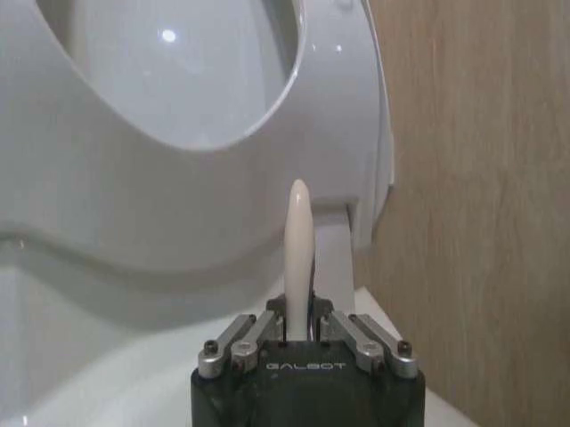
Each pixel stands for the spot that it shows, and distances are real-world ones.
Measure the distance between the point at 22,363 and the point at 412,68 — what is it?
64.3cm

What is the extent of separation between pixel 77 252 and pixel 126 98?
0.376ft

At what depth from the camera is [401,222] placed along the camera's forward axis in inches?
23.02

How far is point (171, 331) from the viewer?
245 millimetres

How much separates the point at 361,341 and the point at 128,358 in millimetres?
189

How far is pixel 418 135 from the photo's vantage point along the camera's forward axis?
56.6 centimetres

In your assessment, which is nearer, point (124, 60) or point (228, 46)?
point (124, 60)

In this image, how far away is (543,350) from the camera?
0.39 m

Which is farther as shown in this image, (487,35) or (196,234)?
(487,35)

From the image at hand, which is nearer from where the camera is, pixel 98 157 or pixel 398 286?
pixel 98 157

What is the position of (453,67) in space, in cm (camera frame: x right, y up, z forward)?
(29.0, 19.8, 50.2)

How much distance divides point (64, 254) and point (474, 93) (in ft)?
1.84

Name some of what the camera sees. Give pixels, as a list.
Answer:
- seat ring [134, 199]

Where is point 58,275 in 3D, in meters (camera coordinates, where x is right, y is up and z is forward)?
(-0.161, -0.030, 0.202)

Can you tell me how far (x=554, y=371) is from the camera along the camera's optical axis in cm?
37.9

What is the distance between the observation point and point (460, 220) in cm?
48.2

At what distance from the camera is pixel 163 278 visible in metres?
0.24

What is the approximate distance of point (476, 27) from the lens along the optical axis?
1.542 ft
